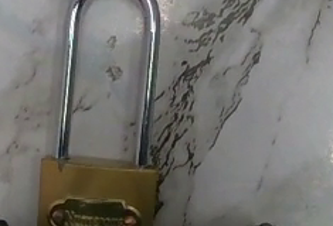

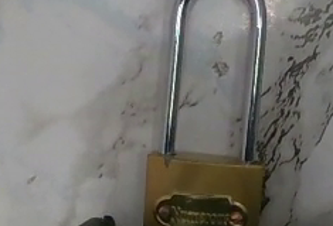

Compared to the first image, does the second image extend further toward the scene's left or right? Left.
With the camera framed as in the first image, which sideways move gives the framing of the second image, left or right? Left.
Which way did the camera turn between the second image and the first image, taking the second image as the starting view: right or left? Right.
